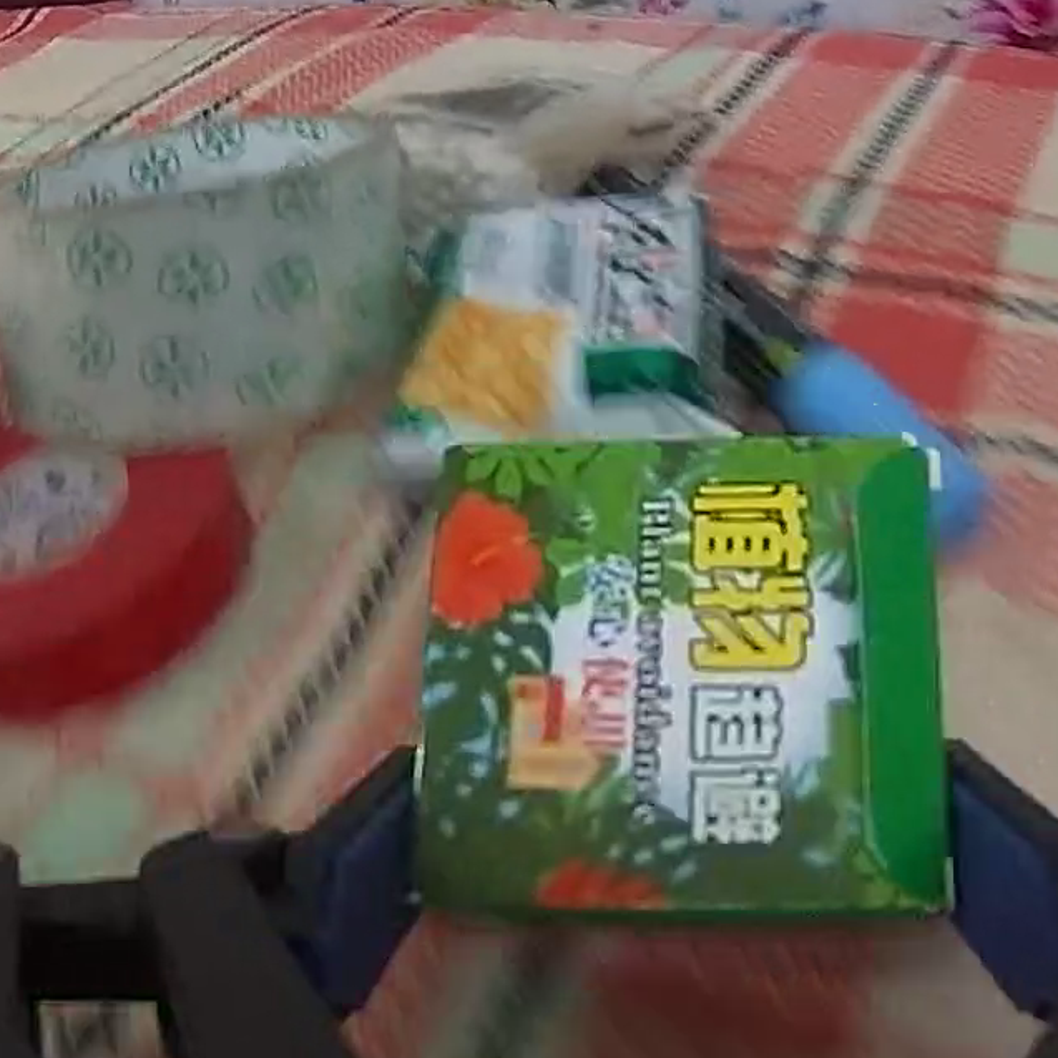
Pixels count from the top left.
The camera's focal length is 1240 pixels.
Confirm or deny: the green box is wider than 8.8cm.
nope
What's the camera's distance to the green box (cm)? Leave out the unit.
12.3
